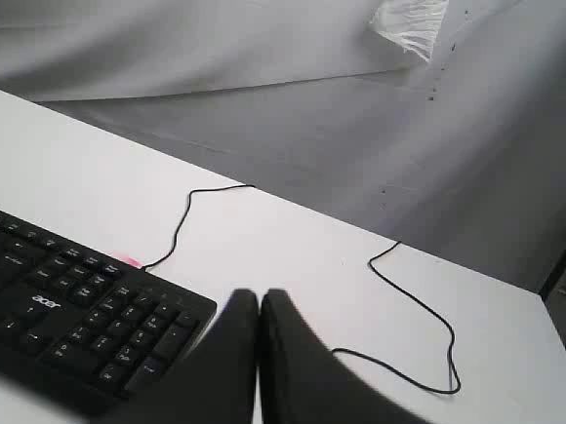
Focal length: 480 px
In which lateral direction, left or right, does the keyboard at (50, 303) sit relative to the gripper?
left
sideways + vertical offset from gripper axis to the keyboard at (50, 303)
left: 15.3 centimetres, down: 11.8 centimetres
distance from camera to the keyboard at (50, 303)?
36.7 centimetres
